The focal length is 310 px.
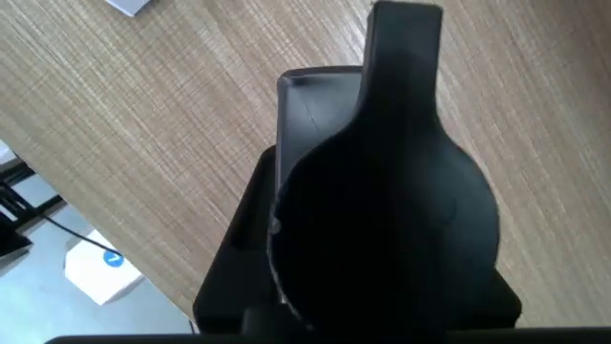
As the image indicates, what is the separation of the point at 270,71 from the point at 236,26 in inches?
1.06

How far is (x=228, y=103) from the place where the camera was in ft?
0.539

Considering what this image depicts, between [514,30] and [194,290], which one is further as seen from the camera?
[194,290]

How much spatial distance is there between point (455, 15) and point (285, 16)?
0.277 feet

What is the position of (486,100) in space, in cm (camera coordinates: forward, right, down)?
(16.5, 9.6, -3.7)

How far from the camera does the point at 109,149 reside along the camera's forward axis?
170 millimetres

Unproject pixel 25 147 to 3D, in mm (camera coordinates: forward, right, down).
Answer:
(169, -152, -12)

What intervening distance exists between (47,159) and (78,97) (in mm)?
40

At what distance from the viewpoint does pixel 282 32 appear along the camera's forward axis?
15.6cm

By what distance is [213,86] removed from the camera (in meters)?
0.162

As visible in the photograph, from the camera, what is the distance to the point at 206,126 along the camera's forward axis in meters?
0.167

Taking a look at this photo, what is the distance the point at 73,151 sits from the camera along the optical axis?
17.0cm

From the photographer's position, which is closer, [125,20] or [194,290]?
[125,20]

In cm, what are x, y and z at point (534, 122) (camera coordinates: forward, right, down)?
(16.8, 12.4, -2.6)

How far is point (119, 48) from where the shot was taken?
0.157 metres

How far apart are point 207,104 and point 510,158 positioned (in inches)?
6.61

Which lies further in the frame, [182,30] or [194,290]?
[194,290]

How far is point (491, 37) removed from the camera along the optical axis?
158mm

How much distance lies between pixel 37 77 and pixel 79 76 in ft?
0.071

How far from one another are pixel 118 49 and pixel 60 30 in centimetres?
2.9

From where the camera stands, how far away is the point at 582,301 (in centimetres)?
19.7
